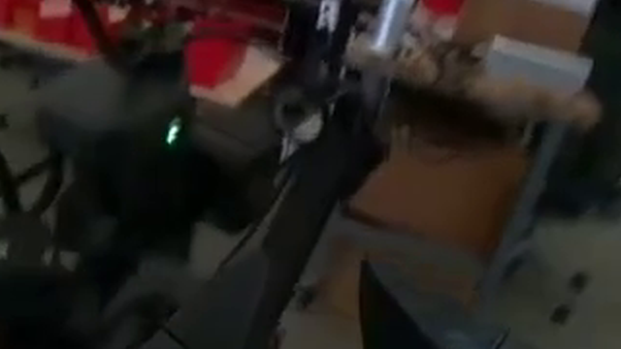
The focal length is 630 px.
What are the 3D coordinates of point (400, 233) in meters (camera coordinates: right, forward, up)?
(0.304, 2.179, -0.203)

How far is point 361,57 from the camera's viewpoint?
198.0 centimetres

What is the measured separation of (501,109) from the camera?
1907 millimetres

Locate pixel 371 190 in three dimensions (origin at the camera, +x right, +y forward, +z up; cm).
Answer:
(20.0, 213.4, -5.6)

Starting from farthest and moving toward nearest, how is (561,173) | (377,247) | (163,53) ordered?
(561,173), (377,247), (163,53)

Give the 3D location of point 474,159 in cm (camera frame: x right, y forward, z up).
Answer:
(51.6, 203.8, 4.6)

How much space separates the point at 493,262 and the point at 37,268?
80.38 inches

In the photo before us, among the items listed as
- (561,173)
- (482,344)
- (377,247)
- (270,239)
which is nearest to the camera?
(482,344)

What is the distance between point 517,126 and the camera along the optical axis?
7.364 ft

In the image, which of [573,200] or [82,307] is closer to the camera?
[82,307]

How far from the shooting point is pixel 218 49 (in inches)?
76.38

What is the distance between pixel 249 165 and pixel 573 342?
2.608m

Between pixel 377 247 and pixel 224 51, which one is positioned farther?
pixel 377 247

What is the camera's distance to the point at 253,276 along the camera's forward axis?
9.3 cm

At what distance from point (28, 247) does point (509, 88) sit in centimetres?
182.0

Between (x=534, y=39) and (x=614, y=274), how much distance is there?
5.304 feet

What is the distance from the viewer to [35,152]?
9.712 feet

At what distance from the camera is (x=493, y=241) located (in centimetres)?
213.5

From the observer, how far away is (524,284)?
2.953m

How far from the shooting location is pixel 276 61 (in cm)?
236.4

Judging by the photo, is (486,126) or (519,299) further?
(519,299)

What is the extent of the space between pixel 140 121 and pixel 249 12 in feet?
12.534

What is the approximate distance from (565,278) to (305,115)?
2.958 meters
